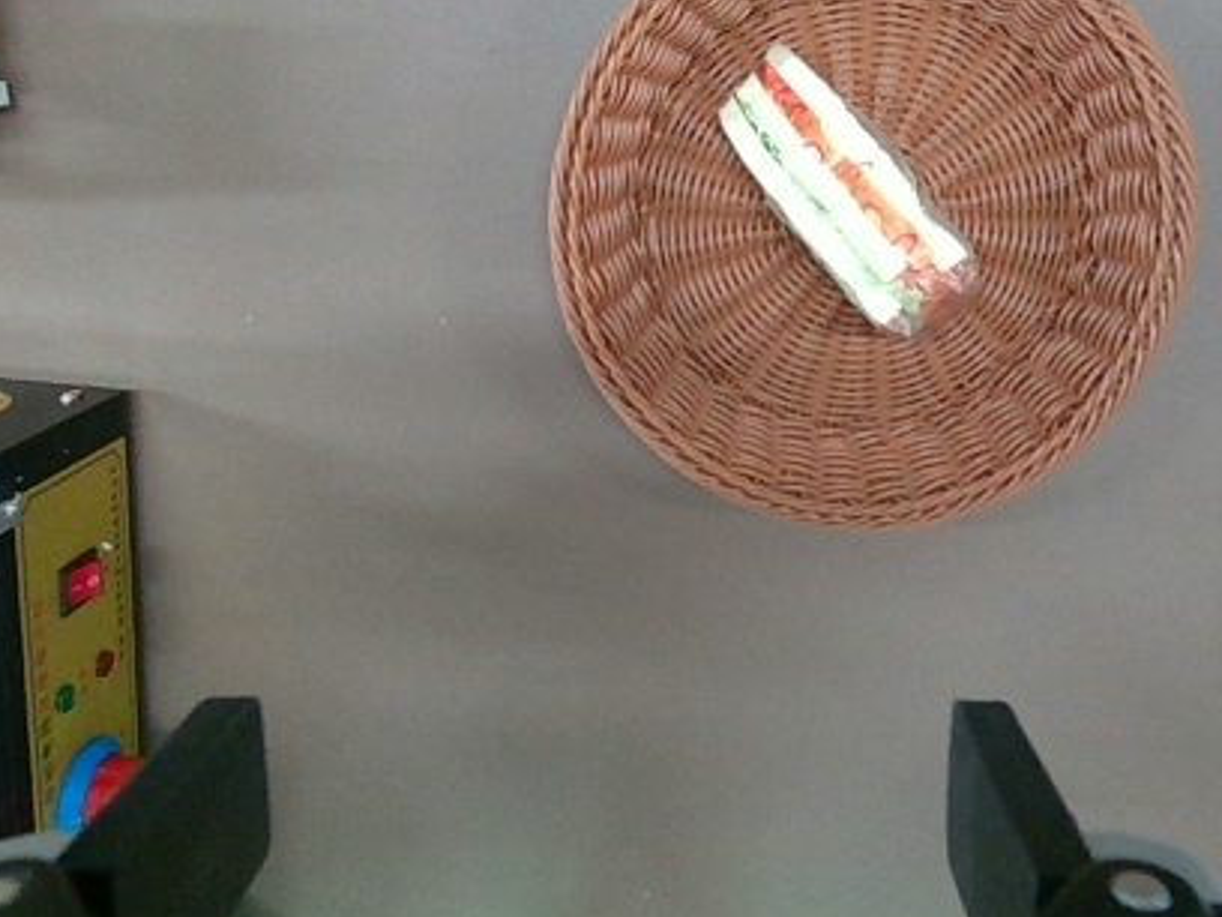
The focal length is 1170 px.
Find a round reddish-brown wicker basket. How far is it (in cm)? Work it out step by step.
Location: (1055, 61)
Edges: (549, 208), (1196, 208)
Span in the image = 1196 - 549 = 647 px
Real span ≈ 29.3 cm
Depth = focal length · real span / span in the image = 1170 · 29.3 / 647 = 53.0 cm
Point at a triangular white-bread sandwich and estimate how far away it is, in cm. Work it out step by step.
Location: (843, 187)
Edges: (795, 230), (887, 153)
Span in the image = √((887 - 795)² + (230 - 153)²) = 120 px
Real span ≈ 5.0 cm
Depth = focal length · real span / span in the image = 1170 · 5.0 / 120 = 48.8 cm
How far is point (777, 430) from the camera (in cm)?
59.0
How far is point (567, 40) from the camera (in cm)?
57.6
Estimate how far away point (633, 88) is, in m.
0.540
